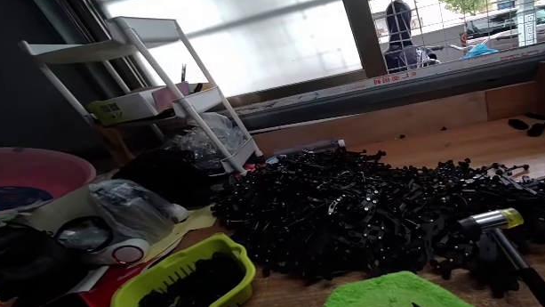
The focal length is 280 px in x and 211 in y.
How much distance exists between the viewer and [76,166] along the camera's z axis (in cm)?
95.6

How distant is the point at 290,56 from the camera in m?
0.859

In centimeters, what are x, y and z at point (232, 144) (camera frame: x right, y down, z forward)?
(-10.7, -3.7, 85.7)

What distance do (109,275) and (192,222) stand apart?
7.06 inches

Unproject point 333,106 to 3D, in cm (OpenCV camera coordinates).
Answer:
(19.1, -19.7, 84.6)

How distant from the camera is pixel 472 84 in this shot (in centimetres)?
70.7

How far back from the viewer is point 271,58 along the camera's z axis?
35.22 inches

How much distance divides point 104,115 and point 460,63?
3.115 ft

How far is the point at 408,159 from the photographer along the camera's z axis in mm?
656

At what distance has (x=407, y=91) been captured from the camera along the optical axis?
0.767m

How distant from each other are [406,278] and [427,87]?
2.277 feet

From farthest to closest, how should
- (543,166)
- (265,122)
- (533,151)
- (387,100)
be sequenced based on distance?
(265,122)
(387,100)
(533,151)
(543,166)

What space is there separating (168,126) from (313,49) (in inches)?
25.50

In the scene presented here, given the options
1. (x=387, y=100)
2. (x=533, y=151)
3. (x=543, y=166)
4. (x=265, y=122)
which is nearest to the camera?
(x=543, y=166)

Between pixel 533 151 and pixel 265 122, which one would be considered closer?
pixel 533 151

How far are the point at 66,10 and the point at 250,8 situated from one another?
480 millimetres

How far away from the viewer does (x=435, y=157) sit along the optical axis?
0.625 metres

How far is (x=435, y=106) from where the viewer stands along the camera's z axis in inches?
30.44

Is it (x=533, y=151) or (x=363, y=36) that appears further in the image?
(x=363, y=36)

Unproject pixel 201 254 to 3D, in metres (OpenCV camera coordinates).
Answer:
(-0.115, 0.231, 0.541)

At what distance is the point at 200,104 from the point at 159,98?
0.344 feet

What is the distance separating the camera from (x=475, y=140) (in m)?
0.648

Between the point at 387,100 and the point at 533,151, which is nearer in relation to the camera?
the point at 533,151
